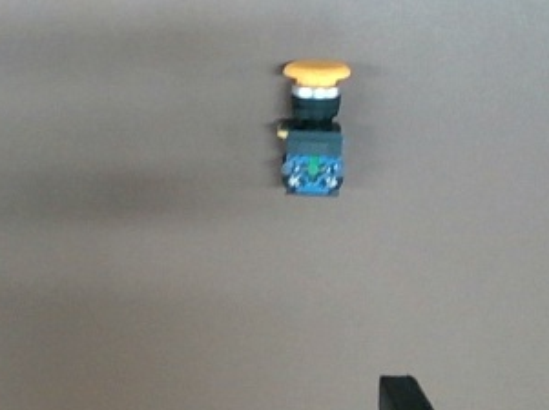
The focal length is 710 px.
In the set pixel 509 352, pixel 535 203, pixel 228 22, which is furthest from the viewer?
pixel 509 352

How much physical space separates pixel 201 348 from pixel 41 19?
243mm

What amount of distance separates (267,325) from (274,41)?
7.45 inches

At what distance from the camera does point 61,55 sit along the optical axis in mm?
431

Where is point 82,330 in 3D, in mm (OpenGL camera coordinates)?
(-133, -86, -488)

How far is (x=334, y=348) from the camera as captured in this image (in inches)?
19.21

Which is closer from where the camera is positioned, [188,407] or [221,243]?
[221,243]

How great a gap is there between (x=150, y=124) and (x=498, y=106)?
0.22m

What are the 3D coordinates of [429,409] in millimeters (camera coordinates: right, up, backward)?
(28, -37, -137)

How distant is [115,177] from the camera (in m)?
0.46

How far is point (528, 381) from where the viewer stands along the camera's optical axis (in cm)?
49.2

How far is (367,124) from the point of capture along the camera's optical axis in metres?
0.44

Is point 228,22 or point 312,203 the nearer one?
point 228,22

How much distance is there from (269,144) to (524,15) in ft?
0.56

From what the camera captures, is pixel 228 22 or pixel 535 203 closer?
pixel 228 22

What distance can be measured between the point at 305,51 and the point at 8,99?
193mm

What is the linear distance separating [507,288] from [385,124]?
13.4 cm

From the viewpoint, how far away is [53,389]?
0.50 m

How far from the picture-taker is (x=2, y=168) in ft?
1.49

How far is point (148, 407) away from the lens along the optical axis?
0.51 meters

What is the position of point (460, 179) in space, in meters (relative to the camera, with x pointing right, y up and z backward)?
(0.115, 0.017, -0.452)

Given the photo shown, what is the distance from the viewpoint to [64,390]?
0.50 m

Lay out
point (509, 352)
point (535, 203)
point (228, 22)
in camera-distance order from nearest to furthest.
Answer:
point (228, 22)
point (535, 203)
point (509, 352)
